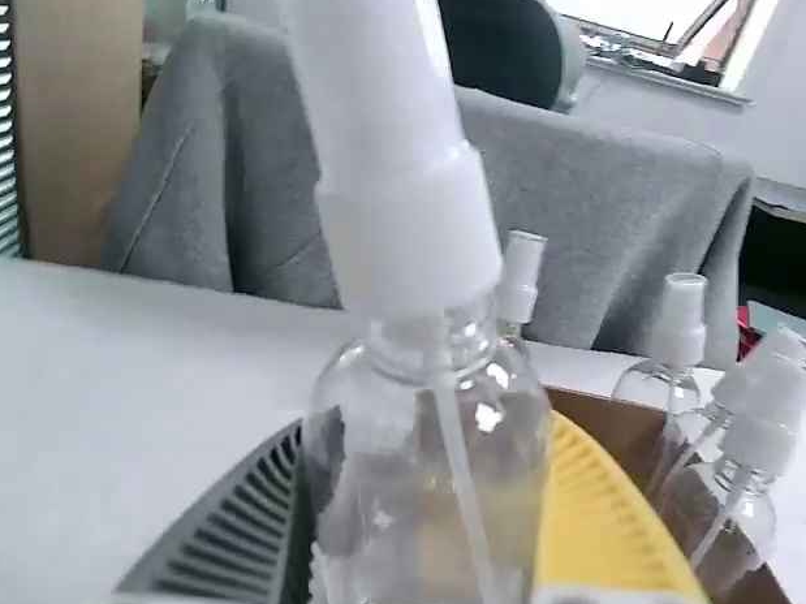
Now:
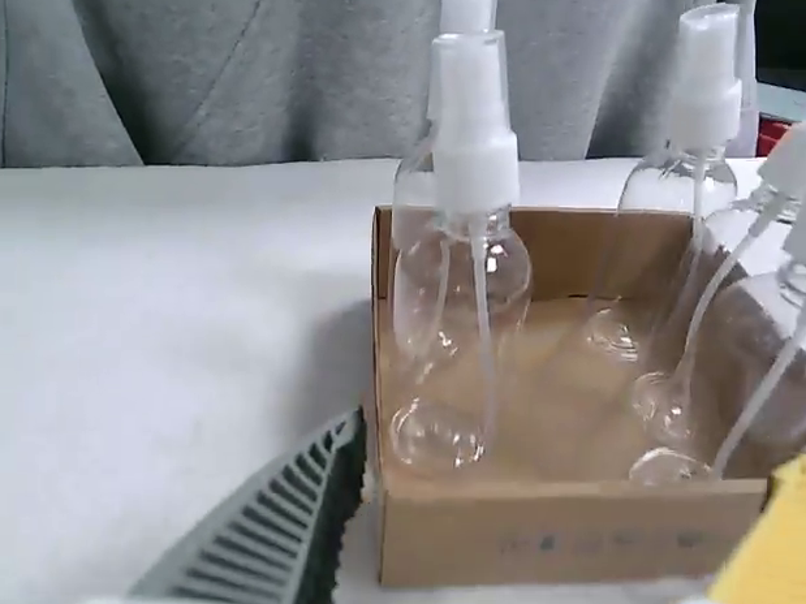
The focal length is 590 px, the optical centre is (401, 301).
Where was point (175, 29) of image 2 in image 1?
[291, 198]
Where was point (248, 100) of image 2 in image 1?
[331, 257]
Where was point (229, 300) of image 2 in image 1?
[297, 412]
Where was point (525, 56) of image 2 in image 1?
[552, 263]
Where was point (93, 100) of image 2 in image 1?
[214, 237]
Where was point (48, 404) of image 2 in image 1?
[155, 467]
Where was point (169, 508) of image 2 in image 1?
hidden
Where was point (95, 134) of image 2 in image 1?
[206, 261]
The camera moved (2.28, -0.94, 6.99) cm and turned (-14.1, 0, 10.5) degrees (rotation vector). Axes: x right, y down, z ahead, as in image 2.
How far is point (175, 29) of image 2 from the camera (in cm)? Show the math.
Match in image 1: (291, 198)
Lens distortion: small
With the camera's turn undone = (291, 198) rotated by (14.1, 0, -10.5) degrees = (251, 64)
Shift in x = 251 − 175 = 76 px
Pixels from centre = 251 − 401 = -150 px
Depth = (focal length × move right − pixels from centre × move ahead) ÷ shift = (590 × 2.28 − (-150) × 6.99) ÷ 76 = (1345.2 − (-1048.5)) ÷ 76 = 2393.7 ÷ 76 = 31.5 cm
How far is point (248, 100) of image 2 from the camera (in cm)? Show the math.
Match in image 1: (331, 257)
Lens distortion: small
With the camera's turn undone = (331, 257) rotated by (14.1, 0, -10.5) degrees = (307, 121)
Shift in x = 307 − 248 = 59 px
Pixels from centre = 307 − 401 = -94 px
Depth = (focal length × move right − pixels from centre × move ahead) ÷ shift = (590 × 2.28 − (-94) × 6.99) ÷ 59 = (1345.2 − (-657.06)) ÷ 59 = 2002.26 ÷ 59 = 33.9 cm
